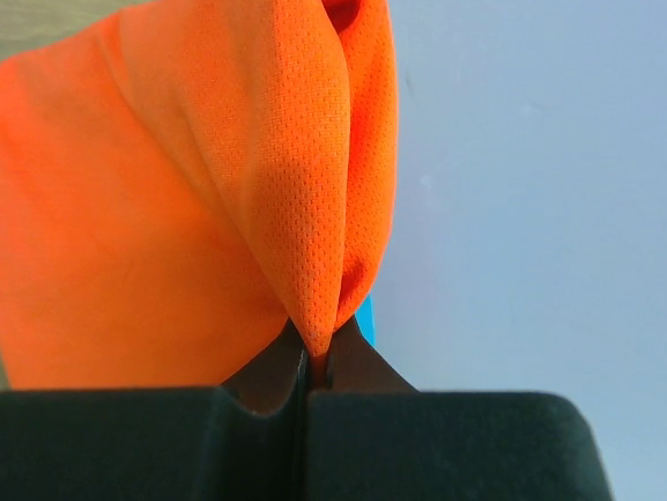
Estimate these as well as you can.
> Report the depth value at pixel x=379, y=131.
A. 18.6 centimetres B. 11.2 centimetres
B.
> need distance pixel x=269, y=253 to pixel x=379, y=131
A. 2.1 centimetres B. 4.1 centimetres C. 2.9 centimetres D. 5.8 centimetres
B.
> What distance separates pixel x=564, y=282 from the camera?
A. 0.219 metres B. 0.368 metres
B.
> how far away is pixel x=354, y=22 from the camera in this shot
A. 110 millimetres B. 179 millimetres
A.
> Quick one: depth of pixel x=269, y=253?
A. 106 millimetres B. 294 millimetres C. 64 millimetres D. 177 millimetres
A.
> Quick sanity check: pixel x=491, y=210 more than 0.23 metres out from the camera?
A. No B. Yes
B.
